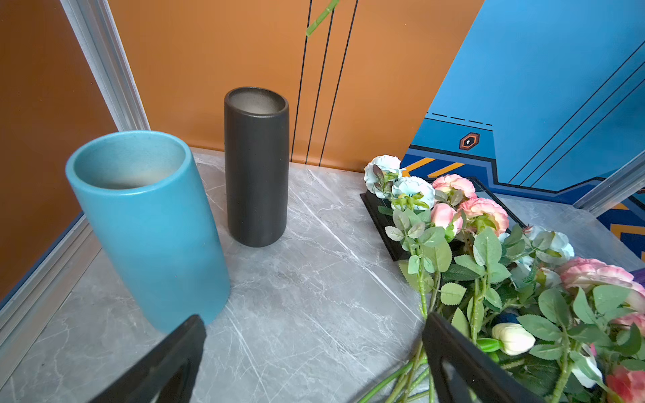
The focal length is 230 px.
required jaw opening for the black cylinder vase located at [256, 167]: 8 cm
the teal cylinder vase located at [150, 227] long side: 21 cm
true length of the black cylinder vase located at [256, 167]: 22 cm
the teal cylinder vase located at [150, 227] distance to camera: 15 cm
